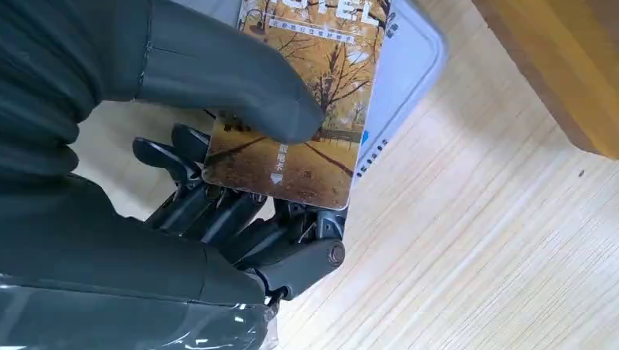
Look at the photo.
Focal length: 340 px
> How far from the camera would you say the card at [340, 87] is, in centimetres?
12.3 centimetres.
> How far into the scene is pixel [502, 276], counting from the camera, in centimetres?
21.1 centimetres.
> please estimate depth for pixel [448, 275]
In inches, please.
8.1 inches.
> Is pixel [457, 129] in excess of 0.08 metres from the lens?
Yes.
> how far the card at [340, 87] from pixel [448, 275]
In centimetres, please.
14.5 centimetres.
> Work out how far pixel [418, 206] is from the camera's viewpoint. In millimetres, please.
195 millimetres.
